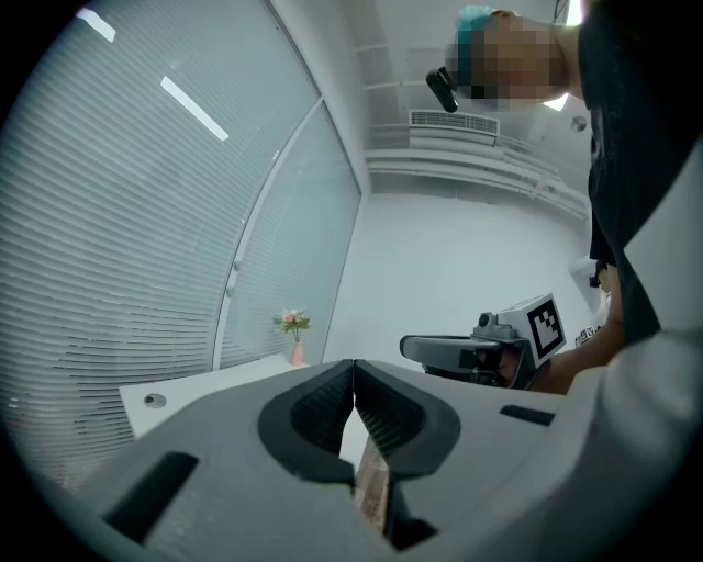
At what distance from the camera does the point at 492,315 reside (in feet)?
0.56

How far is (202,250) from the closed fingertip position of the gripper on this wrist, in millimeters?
632

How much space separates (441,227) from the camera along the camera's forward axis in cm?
160.5

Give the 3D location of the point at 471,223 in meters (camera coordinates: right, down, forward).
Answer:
(1.328, -0.625, 1.553)

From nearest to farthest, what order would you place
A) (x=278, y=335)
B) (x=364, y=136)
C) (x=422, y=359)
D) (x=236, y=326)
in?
(x=422, y=359)
(x=236, y=326)
(x=278, y=335)
(x=364, y=136)

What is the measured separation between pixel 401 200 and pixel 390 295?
1.12m

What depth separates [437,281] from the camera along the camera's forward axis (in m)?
1.49

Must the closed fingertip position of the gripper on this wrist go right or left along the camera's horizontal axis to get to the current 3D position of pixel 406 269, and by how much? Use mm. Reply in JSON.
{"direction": "right", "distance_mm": 529}

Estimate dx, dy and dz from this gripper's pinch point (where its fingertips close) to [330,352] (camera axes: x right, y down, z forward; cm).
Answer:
(-21.8, 66.1, 141.8)

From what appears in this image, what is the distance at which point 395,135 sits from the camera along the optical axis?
5.024 feet

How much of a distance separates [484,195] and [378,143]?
145.7cm

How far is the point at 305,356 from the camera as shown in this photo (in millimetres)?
1226

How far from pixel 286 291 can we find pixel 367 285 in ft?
2.83

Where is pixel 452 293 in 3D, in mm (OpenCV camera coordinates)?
(957, 134, 1443)

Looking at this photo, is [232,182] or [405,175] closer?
[232,182]

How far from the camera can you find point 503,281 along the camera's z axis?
53.39 inches

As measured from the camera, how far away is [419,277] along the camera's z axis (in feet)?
5.02

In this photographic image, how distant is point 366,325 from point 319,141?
4.949ft

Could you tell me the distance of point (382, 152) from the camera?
4.739 feet

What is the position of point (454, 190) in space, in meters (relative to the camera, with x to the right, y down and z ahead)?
(1.242, -1.085, 1.684)

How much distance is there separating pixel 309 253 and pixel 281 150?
60.9 cm

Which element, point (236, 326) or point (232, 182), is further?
point (236, 326)

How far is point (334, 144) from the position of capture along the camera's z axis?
1.02 meters

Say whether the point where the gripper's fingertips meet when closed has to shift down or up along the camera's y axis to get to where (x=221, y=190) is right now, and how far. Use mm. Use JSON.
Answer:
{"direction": "up", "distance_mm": 370}

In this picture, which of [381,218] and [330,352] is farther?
[381,218]

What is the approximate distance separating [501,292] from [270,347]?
2.04 metres

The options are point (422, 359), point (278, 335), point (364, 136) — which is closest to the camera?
point (422, 359)
